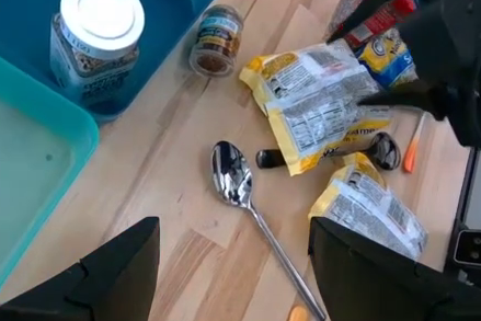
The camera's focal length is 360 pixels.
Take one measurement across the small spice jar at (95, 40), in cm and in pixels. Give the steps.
Physical size: about 5.4 cm
Edges: (51, 32), (138, 48)
Apparent size = sqrt((138 - 51)^2 + (48 - 32)^2) = 88 px
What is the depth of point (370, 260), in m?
0.076
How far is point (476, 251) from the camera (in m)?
0.406
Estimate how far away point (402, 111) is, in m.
0.440
